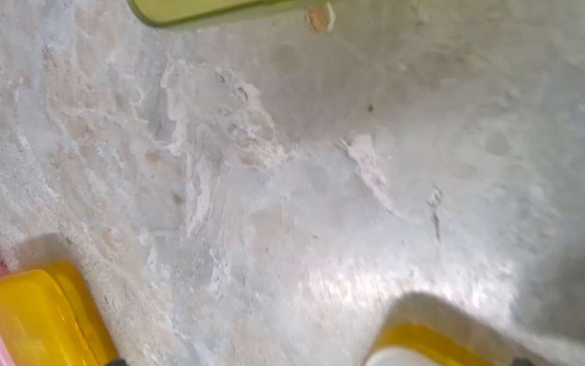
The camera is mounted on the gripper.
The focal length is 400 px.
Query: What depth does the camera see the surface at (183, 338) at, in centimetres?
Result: 19.1
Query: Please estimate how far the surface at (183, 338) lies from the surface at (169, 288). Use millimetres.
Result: 24
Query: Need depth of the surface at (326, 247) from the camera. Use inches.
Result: 5.2
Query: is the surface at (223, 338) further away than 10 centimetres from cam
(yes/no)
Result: yes
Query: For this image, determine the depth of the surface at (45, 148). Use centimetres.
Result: 19.8
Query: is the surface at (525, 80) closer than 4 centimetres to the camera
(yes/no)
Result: no
